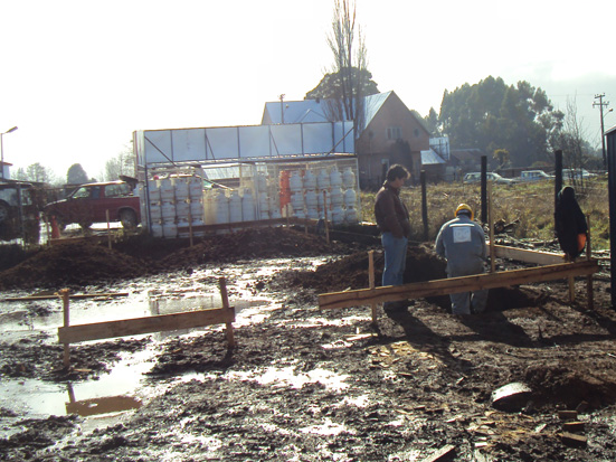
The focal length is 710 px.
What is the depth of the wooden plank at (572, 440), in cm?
493.4
